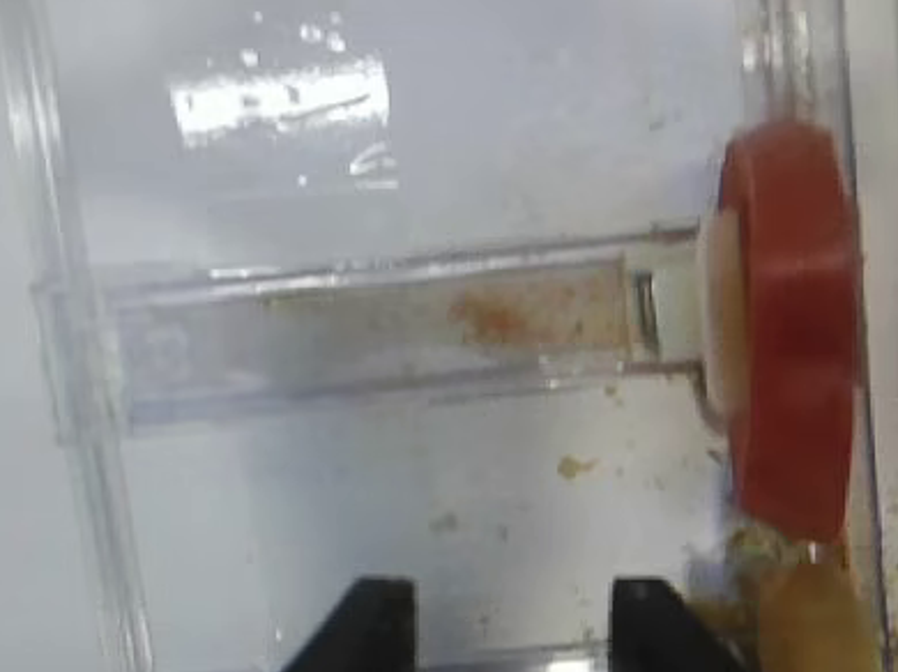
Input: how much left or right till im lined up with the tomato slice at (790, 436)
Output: 5.0 cm to the right
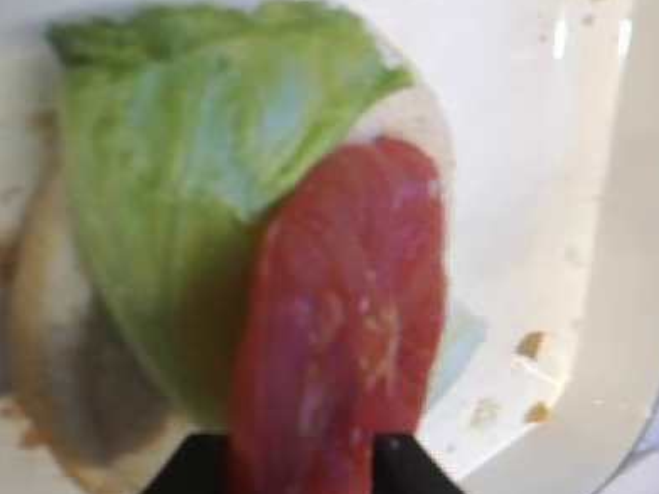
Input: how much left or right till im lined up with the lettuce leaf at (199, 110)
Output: 1.4 cm to the left
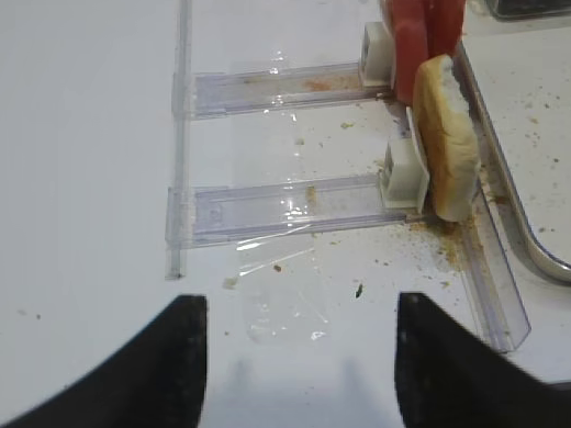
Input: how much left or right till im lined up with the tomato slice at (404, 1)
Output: 6.5 cm to the right
